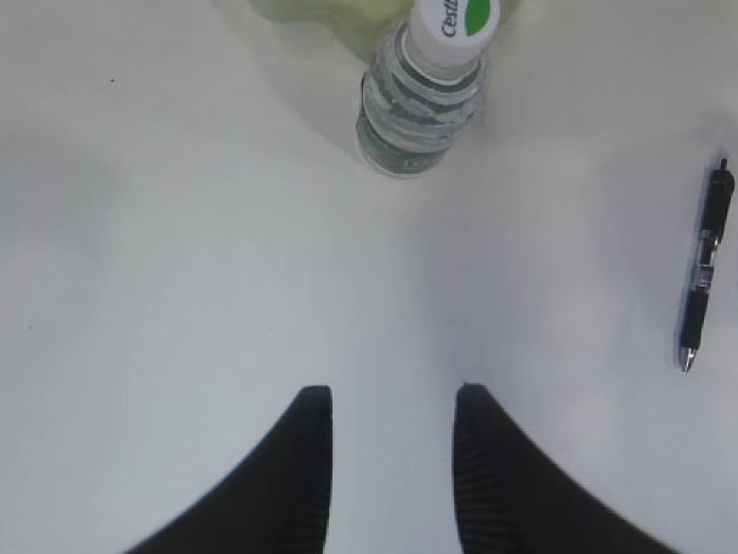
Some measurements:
Query: Distance from the end of the fingers to the bottle at (x=424, y=79), please. Measure in metres.
Result: About 0.179 m
Query: Distance from the end of the fingers to the pen at (x=720, y=181), please. Measure in metres.
Result: About 0.381 m
